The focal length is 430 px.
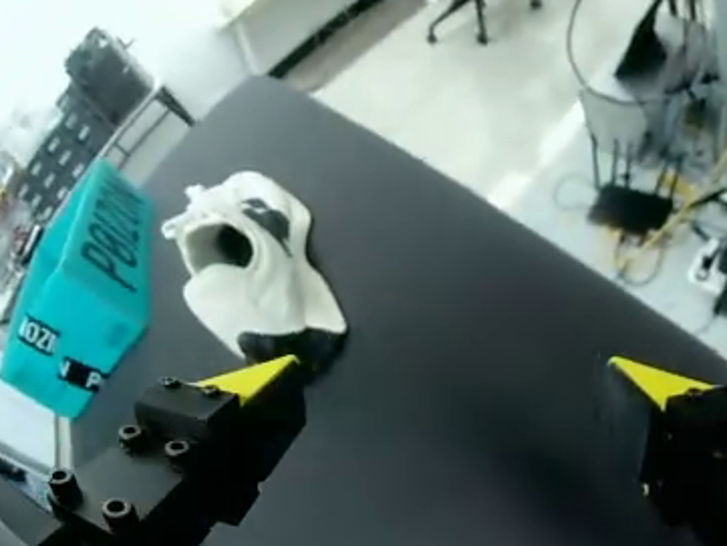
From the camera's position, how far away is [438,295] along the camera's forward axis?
0.312 metres

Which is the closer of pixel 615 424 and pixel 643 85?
pixel 615 424

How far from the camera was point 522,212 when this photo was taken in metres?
1.230

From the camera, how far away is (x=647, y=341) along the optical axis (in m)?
0.206

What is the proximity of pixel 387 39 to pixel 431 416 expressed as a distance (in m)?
2.756

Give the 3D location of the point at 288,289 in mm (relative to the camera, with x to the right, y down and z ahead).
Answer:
(-58, 13, 325)

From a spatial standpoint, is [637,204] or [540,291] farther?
[637,204]

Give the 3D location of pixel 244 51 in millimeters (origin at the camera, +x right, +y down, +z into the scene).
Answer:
(-981, -1608, 2841)

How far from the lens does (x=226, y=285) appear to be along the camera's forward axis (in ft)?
0.929

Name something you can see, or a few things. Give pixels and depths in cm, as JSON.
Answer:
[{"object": "sneaker", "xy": [254, 270], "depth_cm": 30.4}]

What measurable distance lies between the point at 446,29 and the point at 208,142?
1919 mm

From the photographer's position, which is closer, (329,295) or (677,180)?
(329,295)

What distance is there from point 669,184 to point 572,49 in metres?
0.980

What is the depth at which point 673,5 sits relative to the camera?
2.549 feet

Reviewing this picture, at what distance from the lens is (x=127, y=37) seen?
240.2 centimetres

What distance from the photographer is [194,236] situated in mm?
343

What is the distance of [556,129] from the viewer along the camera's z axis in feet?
4.295

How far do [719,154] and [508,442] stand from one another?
0.985 m
